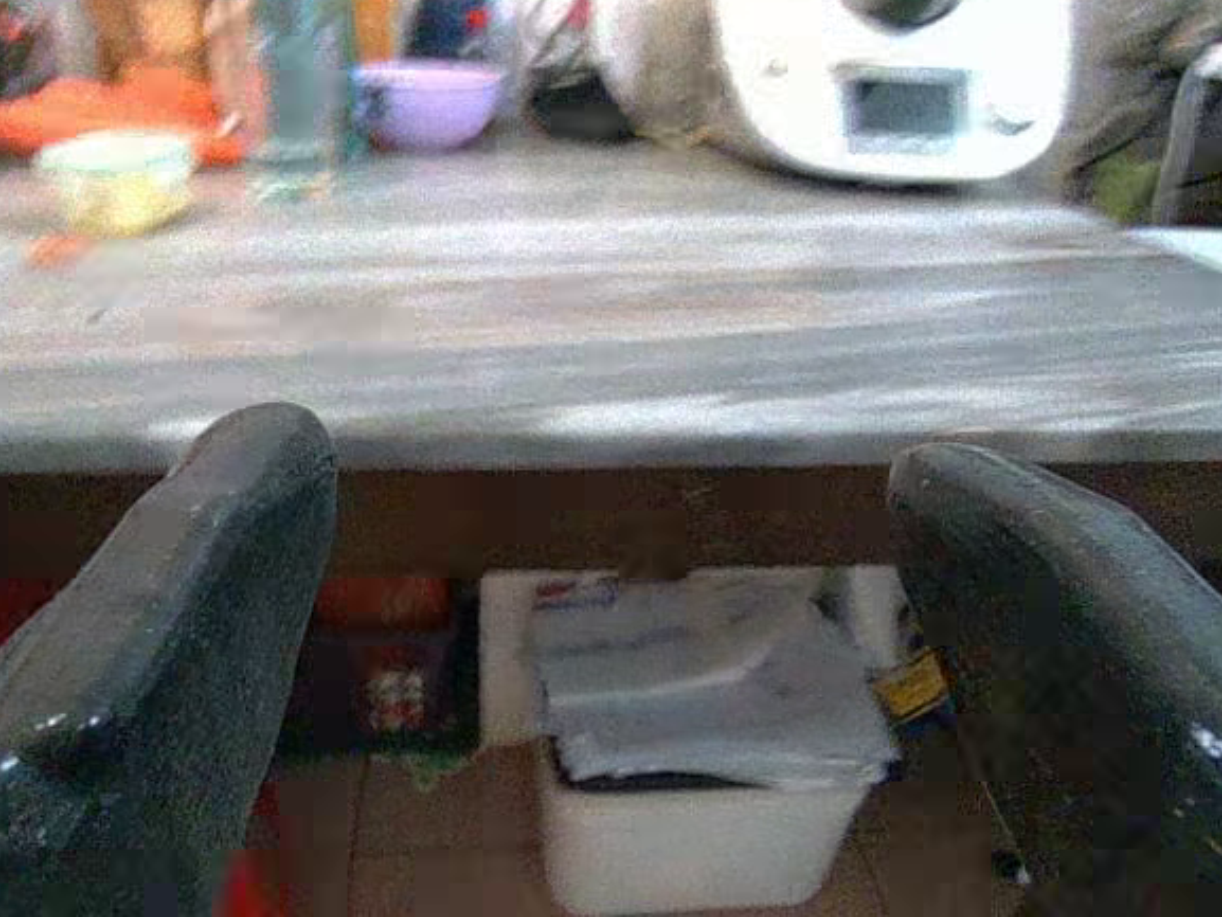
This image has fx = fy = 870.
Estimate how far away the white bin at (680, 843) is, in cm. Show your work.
Actual span ≈ 28.8 cm
Opposite edges: (543, 825), (830, 863)
Span in pixels = √((830 - 543)² + (863 - 825)²) = 290 px
Depth = focal length × actual span / span in pixels = 870 × 28.8 / 290 = 86.4 cm
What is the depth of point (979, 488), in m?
0.09
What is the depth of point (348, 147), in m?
0.67
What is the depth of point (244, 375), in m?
0.34
